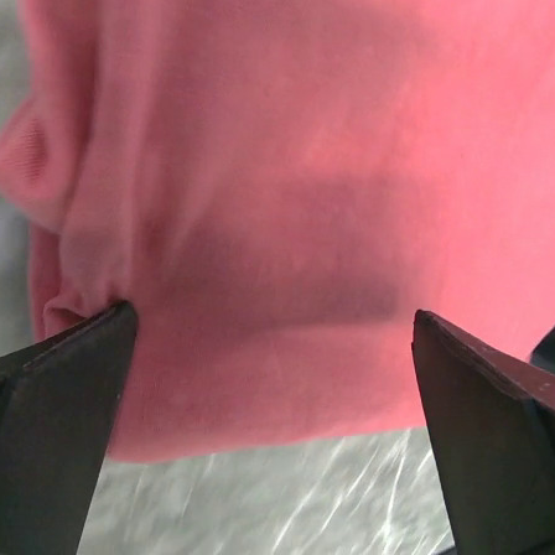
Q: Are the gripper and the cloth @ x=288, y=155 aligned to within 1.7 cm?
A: no
